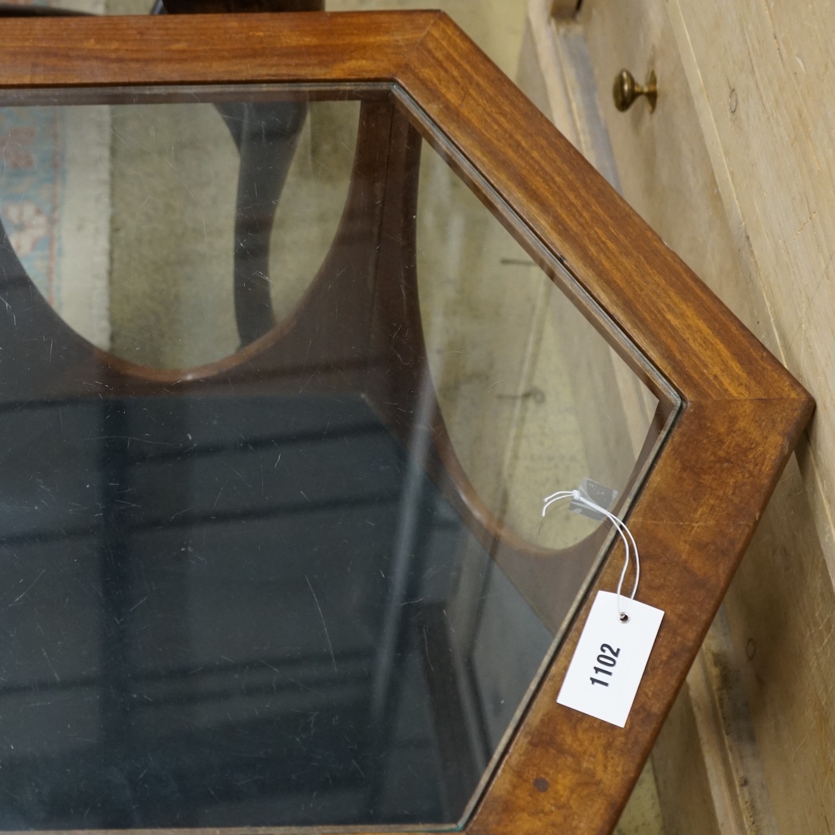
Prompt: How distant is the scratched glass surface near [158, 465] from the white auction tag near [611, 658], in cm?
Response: 25.3 cm

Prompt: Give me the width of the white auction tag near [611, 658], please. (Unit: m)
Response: 0.028 m

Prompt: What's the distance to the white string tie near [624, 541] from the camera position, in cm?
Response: 86.7 cm

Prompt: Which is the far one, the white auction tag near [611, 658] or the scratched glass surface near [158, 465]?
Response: the scratched glass surface

